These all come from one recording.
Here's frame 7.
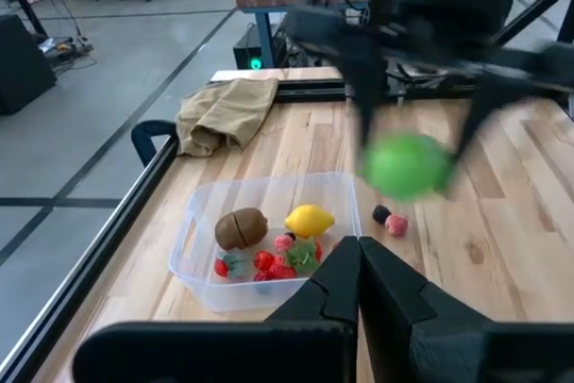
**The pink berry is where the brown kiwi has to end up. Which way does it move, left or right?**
right

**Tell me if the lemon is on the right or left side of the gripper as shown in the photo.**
left

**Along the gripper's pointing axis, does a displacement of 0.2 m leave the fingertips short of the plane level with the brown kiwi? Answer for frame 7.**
yes

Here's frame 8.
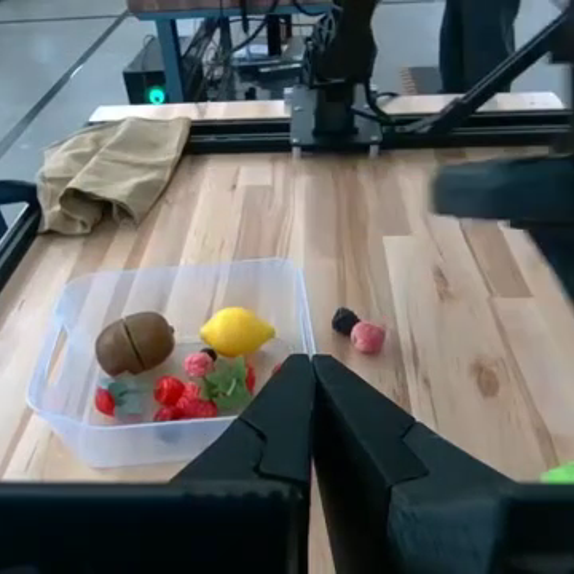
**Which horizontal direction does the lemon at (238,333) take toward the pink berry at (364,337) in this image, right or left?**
right

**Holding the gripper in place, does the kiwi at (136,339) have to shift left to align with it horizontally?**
no

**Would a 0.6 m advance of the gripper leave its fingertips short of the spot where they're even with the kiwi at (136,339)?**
no

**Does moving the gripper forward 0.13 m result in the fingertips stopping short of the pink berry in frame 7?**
yes

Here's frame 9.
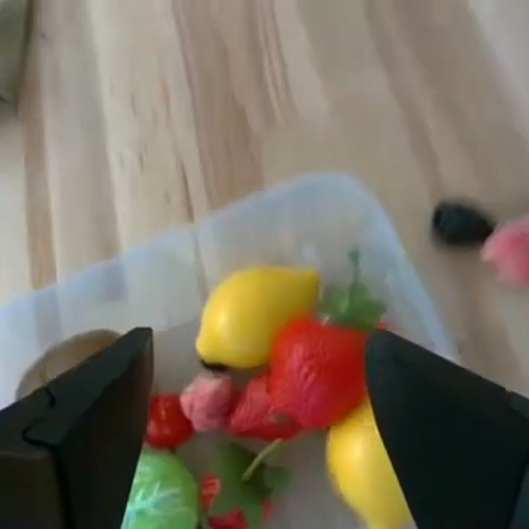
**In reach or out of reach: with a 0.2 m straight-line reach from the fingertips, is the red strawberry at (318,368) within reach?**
yes

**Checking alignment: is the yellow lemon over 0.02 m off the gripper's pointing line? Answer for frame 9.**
yes

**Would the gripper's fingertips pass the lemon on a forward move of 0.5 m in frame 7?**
yes

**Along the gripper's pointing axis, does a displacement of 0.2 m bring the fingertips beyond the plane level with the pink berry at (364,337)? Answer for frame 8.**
no

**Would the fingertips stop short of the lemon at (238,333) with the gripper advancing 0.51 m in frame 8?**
no

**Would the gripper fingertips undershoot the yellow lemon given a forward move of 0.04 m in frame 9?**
yes

